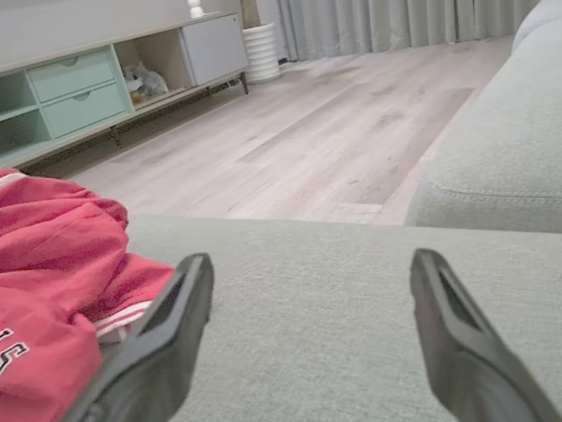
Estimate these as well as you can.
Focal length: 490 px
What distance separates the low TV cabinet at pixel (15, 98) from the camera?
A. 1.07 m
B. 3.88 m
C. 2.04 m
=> C
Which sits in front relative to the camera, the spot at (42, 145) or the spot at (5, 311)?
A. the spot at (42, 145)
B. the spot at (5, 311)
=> B
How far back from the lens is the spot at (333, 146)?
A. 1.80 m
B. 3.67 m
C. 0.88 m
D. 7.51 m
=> A
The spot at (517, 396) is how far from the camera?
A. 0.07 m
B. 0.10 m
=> A
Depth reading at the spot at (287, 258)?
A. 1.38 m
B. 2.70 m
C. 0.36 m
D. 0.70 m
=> C
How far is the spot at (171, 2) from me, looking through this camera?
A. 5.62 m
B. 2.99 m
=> B
